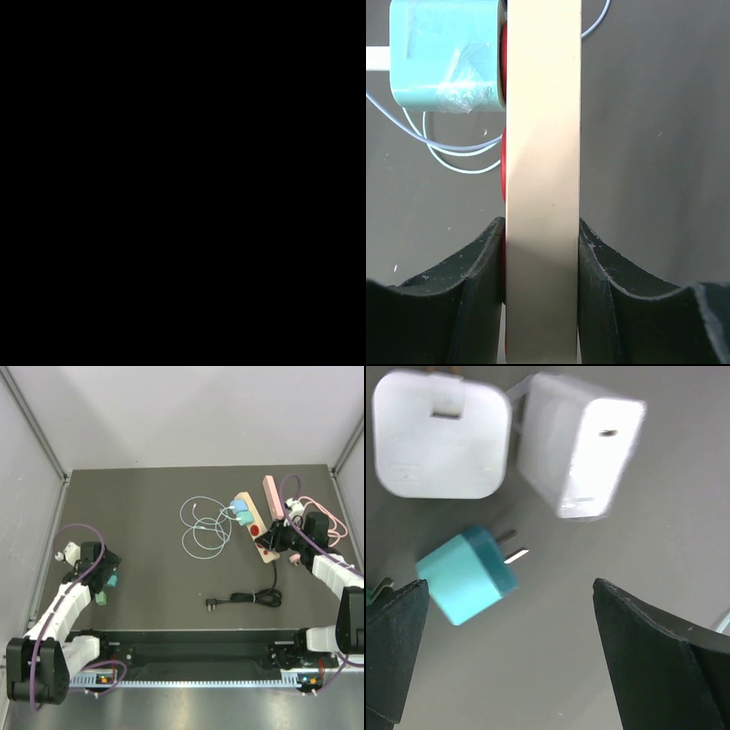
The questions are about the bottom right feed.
TCP lateral offset to the teal plug at (467, 574)	Left by 0.9 inches.
the teal plug at (467, 574) approach-axis distance ahead of gripper	0.5 inches.
